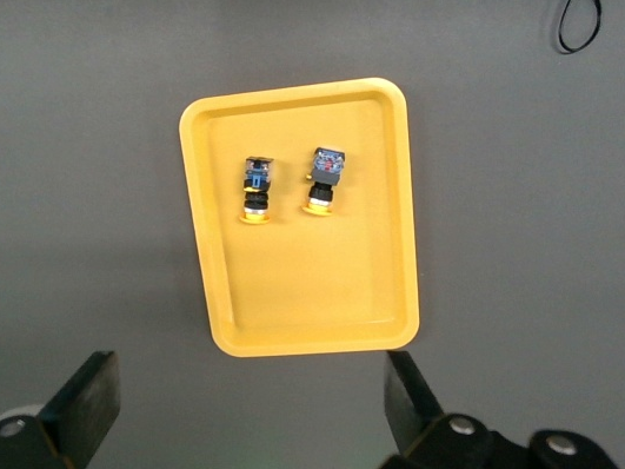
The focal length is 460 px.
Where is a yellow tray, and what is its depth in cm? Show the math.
Position in the image: (301, 282)
Opposite edges: (290, 87), (309, 352)
Span in the image = √((309 − 290)² + (352 − 87)²) = 266 px
True span ≈ 33.2 cm
Distance = focal length × true span ÷ span in the image = 460 × 33.2 ÷ 266 = 57.4 cm
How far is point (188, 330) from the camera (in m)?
0.63
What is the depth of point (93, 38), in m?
0.56
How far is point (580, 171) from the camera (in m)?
0.53
